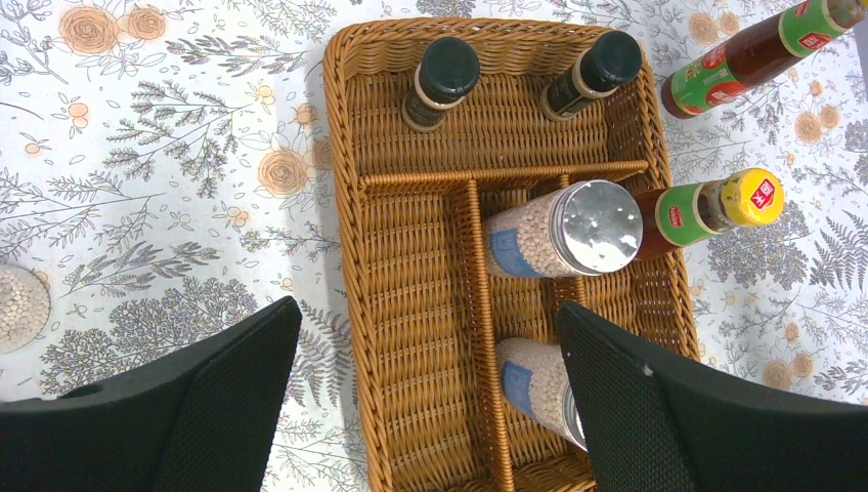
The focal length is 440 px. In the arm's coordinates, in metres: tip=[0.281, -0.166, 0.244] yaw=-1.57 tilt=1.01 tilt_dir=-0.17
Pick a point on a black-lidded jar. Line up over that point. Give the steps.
Black-lidded jar: pixel (447, 71)
Spot straight below the gripper: (368, 303)
Error right in the image ≈ 0.042 m
Error up in the image ≈ 0.156 m
Image right, in the arm's axes = (cos(yaw), sin(yaw)) = (cos(-1.57), sin(-1.57)) = (0.001, -1.000)
Image up, in the arm's axes = (-sin(yaw), cos(yaw)) = (1.000, 0.001)
Move = error right × image right + error up × image up = 0.042 × (0.001, -1.000) + 0.156 × (1.000, 0.001) = (0.156, -0.042) m
New position = tip + move = (0.281, -0.166) + (0.156, -0.042) = (0.437, -0.208) m
Length of the move = √(0.156² + (-0.042)²) = 0.162 m
Lined up already (within 0.02 m)? 0.162 ≥ 0.02, so no
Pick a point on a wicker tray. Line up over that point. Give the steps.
Wicker tray: pixel (423, 181)
Spot straight below the gripper: (368, 303)
Error right in the image ≈ 0.040 m
Error up in the image ≈ 0.094 m
Image right, in the arm's axes = (cos(yaw), sin(yaw)) = (cos(-1.57), sin(-1.57)) = (0.001, -1.000)
Image up, in the arm's axes = (-sin(yaw), cos(yaw)) = (1.000, 0.001)
Move = error right × image right + error up × image up = 0.040 × (0.001, -1.000) + 0.094 × (1.000, 0.001) = (0.094, -0.040) m
New position = tip + move = (0.281, -0.166) + (0.094, -0.040) = (0.375, -0.206) m
Length of the move = √(0.094² + (-0.040)²) = 0.102 m
Lined up already (within 0.02 m)? 0.102 ≥ 0.02, so no
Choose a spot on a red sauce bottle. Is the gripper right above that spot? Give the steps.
Red sauce bottle: pixel (767, 48)
Spot straight below the gripper: (368, 303)
Error right in the image ≈ 0.323 m
Error up in the image ≈ 0.217 m
Image right, in the arm's axes = (cos(yaw), sin(yaw)) = (cos(-1.57), sin(-1.57)) = (0.001, -1.000)
Image up, in the arm's axes = (-sin(yaw), cos(yaw)) = (1.000, 0.001)
Move = error right × image right + error up × image up = 0.323 × (0.001, -1.000) + 0.217 × (1.000, 0.001) = (0.217, -0.323) m
New position = tip + move = (0.281, -0.166) + (0.217, -0.323) = (0.498, -0.489) m
Length of the move = √(0.217² + (-0.323)²) = 0.389 m
Lined up (within 0.02 m)? 0.389 ≥ 0.02, so no
